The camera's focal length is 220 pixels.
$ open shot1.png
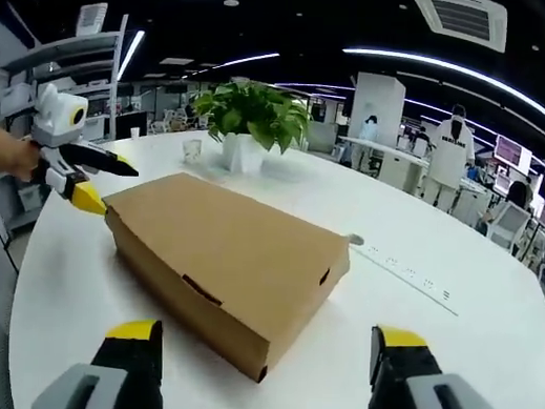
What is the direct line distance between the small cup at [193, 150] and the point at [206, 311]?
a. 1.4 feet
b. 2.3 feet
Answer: b.
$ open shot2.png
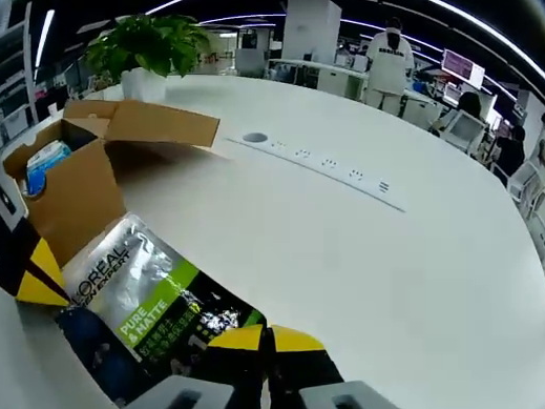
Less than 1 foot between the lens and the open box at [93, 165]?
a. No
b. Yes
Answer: b.
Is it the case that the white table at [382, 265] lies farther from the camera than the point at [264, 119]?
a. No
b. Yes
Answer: a.
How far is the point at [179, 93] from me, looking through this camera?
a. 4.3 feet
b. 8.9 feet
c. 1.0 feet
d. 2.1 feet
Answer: d.
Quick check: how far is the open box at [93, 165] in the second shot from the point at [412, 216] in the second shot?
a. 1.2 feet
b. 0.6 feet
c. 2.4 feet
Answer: a.
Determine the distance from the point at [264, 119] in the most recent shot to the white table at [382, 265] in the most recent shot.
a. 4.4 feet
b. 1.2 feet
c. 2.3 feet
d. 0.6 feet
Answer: b.
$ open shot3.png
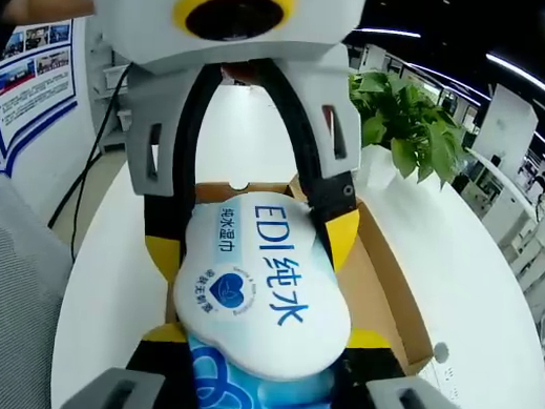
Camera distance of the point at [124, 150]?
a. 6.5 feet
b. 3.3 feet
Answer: a.
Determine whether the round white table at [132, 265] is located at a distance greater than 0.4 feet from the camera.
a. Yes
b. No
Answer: a.
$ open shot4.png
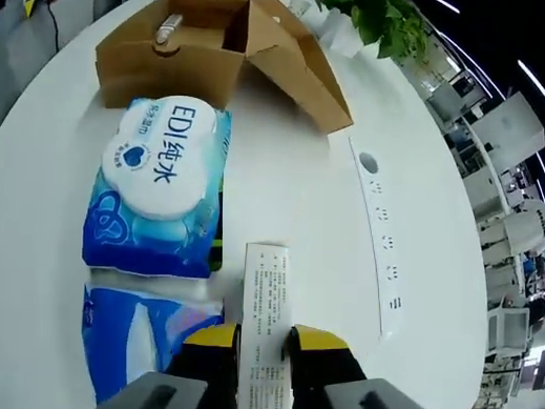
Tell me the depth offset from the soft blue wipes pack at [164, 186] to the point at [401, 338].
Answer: 0.3 feet
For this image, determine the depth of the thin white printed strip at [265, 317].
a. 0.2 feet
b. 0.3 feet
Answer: b.
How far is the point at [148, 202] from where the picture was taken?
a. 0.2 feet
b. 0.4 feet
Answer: b.
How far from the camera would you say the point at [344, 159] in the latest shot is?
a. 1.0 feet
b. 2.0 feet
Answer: a.
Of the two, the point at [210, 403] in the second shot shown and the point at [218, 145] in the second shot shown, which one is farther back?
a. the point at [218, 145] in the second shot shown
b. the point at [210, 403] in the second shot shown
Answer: a.
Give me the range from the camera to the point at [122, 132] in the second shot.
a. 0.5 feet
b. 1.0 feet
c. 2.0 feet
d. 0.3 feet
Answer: a.
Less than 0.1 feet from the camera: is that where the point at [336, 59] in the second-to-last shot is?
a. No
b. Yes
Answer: a.
